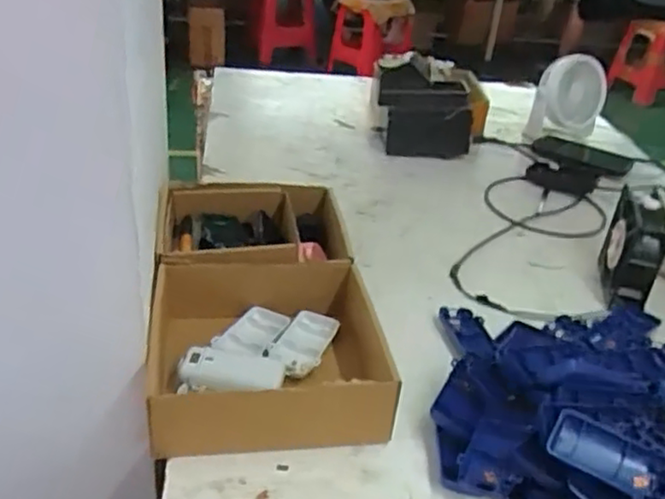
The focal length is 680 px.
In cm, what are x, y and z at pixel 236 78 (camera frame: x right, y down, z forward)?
(-19.5, -34.7, 138.0)

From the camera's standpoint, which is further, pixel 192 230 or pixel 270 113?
pixel 270 113

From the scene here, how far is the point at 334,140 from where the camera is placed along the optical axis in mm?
1204

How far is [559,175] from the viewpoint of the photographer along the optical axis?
110.0 cm

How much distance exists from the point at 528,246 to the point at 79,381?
0.610 meters

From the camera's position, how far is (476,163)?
45.98 inches

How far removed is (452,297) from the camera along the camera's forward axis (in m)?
0.815

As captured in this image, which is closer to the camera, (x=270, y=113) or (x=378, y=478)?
(x=378, y=478)

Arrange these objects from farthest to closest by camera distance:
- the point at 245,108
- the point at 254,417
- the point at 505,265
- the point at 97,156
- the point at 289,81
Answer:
the point at 289,81
the point at 245,108
the point at 505,265
the point at 254,417
the point at 97,156

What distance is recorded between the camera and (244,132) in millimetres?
1170

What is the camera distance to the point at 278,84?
141.4cm

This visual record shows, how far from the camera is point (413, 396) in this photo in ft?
2.131

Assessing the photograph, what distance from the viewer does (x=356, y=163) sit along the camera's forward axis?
111.2 cm

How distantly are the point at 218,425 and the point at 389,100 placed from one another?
2.364ft

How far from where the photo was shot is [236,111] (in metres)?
1.264

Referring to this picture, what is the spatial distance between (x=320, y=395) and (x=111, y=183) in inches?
9.24

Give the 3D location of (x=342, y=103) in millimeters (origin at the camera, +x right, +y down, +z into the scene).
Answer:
(20, -291, 1360)

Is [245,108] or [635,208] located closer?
[635,208]

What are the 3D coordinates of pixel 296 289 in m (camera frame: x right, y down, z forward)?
(-0.038, 0.042, 0.715)

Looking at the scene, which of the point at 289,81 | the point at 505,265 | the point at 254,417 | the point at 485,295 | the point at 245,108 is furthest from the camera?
the point at 289,81

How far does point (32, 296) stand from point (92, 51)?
245mm

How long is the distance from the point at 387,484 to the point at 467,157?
0.729 meters

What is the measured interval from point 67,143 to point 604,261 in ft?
2.200
